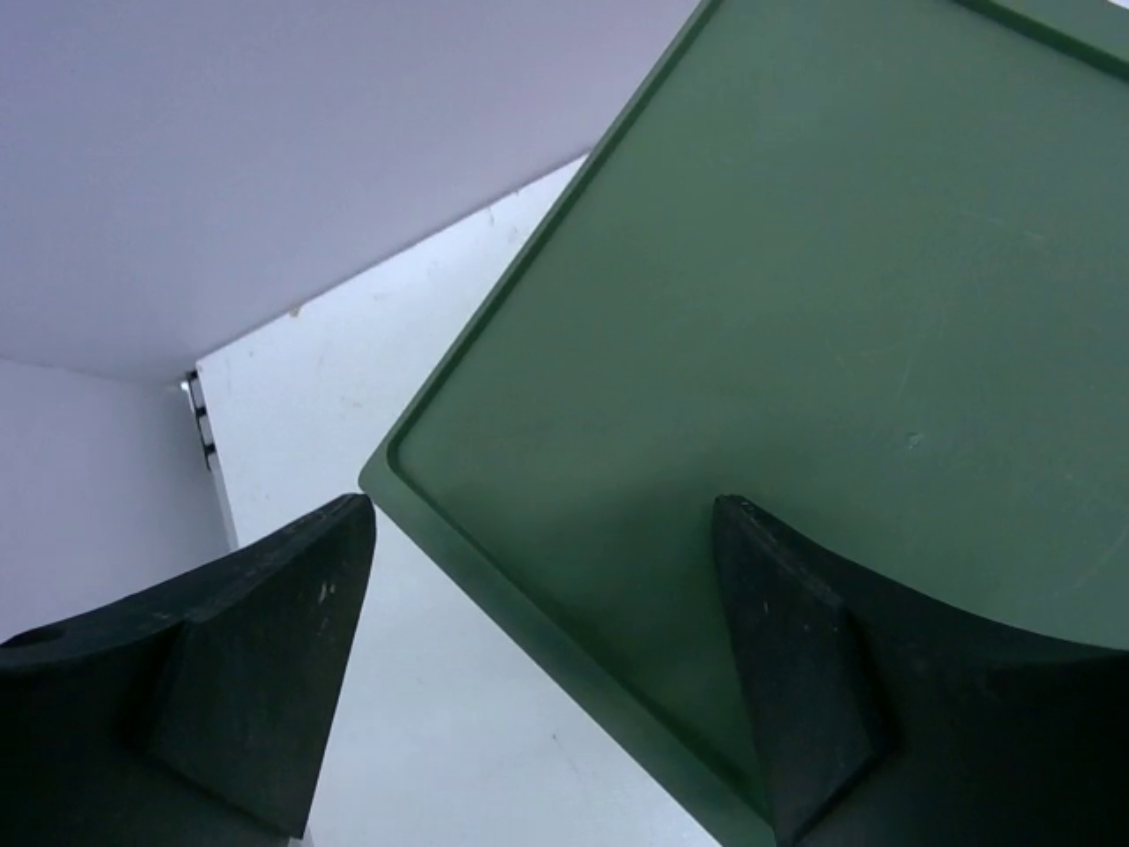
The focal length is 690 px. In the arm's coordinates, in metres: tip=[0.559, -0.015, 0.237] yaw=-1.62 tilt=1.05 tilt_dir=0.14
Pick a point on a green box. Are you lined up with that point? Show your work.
Green box: pixel (847, 263)
Going straight down, the gripper lands at: (565, 510)
Gap right in the picture ≈ 0.066 m
Gap up in the picture ≈ 0.052 m
Picture right, in the arm's axes = (cos(yaw), sin(yaw)) = (cos(-1.62), sin(-1.62)) = (-0.049, -0.999)
Picture up, in the arm's axes = (-sin(yaw), cos(yaw)) = (0.999, -0.049)
Move = gap right × picture right + gap up × picture up = 0.066 × (-0.049, -0.999) + 0.052 × (0.999, -0.049) = (0.049, -0.068) m
Goal = tip + move = (0.559, -0.015) + (0.049, -0.068) = (0.608, -0.083) m
Length of the move = √(0.049² + (-0.068)²) = 0.084 m
Lined up (within 0.02 m)? 0.084 ≥ 0.02, so no
